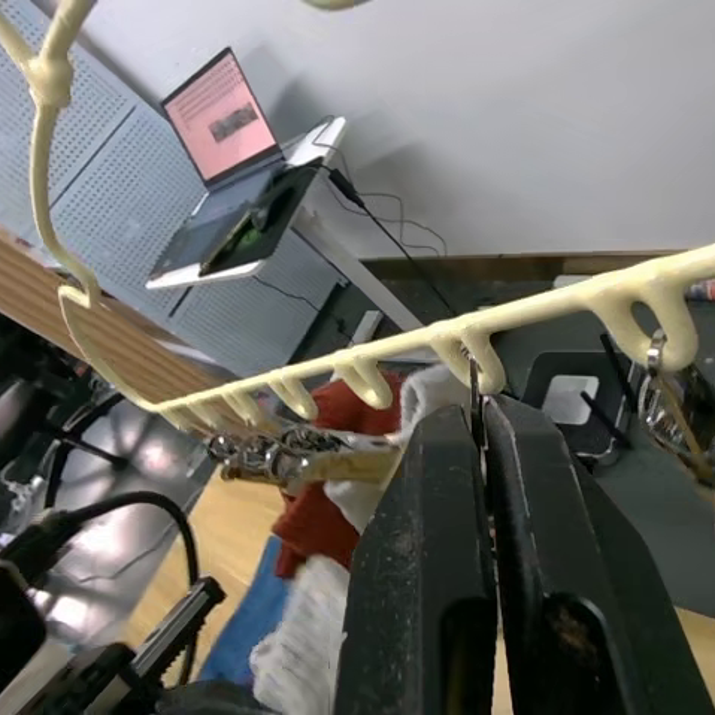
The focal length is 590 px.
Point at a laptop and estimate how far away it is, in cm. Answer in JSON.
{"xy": [214, 112], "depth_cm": 128.9}
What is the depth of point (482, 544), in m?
0.063
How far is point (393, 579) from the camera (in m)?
0.062
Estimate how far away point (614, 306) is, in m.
0.091
